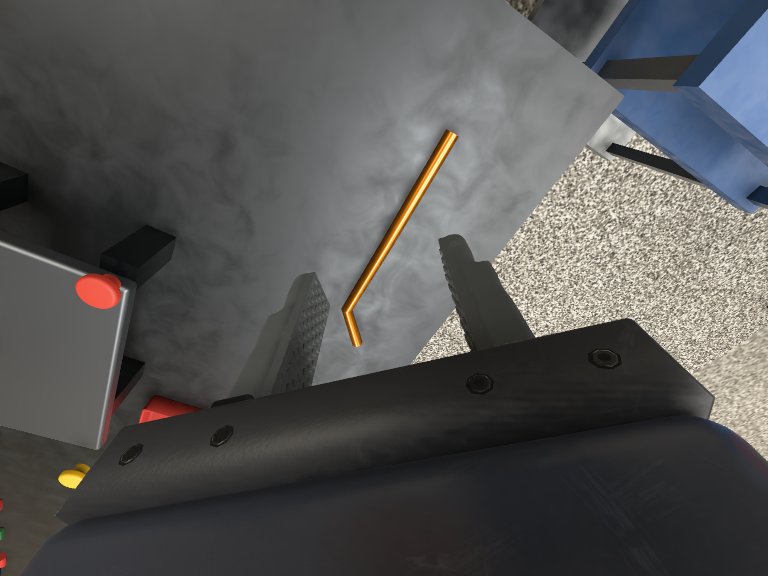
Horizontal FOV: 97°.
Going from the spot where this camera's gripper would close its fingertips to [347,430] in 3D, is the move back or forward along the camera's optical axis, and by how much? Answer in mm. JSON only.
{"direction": "back", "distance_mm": 96}

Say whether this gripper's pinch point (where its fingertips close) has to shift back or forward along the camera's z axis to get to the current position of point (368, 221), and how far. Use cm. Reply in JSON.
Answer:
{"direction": "forward", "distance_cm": 36.3}

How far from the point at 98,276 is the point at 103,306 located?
34 mm

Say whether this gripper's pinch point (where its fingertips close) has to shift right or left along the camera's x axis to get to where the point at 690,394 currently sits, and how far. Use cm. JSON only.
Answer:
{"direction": "right", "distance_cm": 4.4}

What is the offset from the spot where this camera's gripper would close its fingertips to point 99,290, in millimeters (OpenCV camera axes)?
(-290, 9, 195)

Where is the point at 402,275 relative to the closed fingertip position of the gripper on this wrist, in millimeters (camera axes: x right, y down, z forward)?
(32, -14, 414)

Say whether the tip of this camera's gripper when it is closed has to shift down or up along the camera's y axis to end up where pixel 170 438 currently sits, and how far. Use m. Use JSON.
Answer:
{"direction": "down", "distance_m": 0.037}

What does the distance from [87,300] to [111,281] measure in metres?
0.03

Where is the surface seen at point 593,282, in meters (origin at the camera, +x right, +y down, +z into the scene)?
(0.974, -0.026, 1.590)

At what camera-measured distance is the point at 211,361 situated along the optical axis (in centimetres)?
66.7

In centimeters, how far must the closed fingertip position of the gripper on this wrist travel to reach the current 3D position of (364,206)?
37.0

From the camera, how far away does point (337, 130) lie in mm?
452

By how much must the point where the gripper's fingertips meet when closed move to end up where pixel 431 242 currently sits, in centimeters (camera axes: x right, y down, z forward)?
(7.6, -6.5, 38.2)

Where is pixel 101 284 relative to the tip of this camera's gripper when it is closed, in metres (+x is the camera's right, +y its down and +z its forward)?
(-0.285, 0.003, 0.191)

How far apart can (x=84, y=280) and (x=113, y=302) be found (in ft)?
0.11

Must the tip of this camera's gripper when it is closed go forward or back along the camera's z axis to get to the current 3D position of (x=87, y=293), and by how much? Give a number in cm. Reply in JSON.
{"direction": "forward", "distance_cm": 19.7}

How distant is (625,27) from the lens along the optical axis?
55.8 cm

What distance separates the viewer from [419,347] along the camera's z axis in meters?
0.65

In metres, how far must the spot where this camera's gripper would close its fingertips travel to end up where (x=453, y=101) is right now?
0.37

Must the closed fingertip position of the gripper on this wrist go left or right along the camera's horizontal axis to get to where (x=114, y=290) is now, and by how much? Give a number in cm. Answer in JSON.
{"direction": "left", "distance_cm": 27.8}
